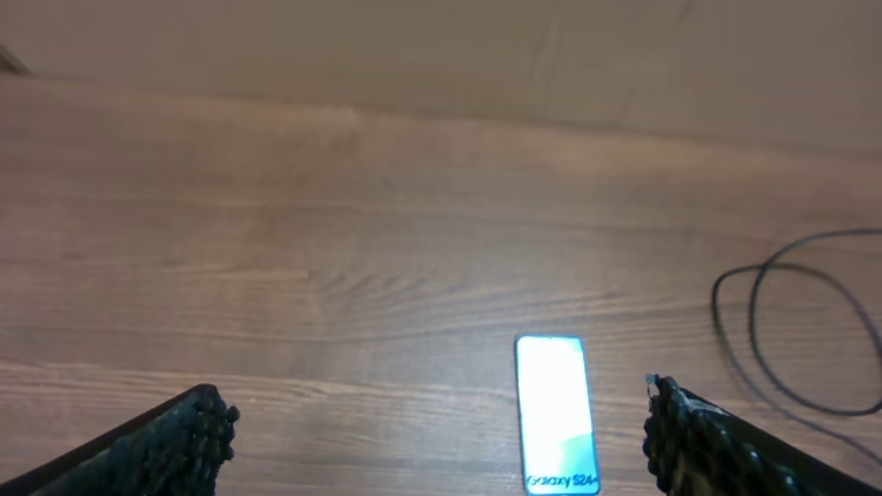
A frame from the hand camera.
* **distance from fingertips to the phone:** 16.4 inches
